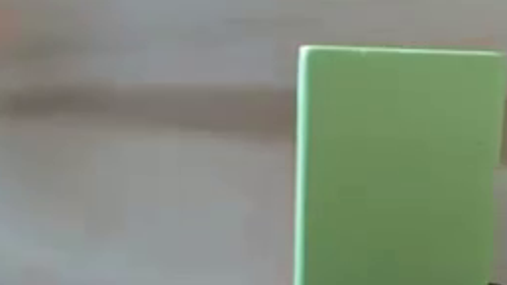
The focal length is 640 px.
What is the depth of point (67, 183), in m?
0.184
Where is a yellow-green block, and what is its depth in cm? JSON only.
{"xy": [397, 130], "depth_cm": 8.9}
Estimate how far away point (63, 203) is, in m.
0.186
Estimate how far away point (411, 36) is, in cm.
15.9
